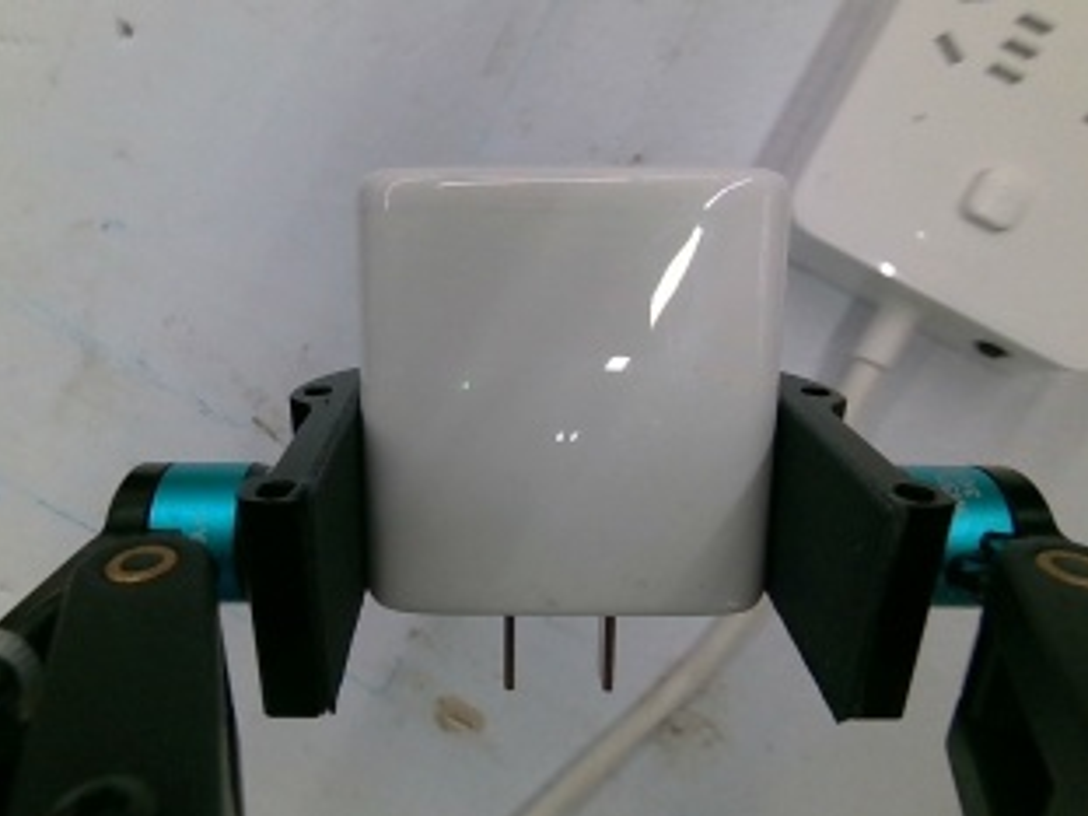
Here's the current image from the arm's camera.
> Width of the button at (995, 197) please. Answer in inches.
0.6in
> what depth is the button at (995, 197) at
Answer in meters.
0.179m
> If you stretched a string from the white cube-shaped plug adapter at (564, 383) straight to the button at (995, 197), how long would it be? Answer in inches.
6.0in
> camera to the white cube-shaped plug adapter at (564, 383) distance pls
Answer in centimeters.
8.8cm
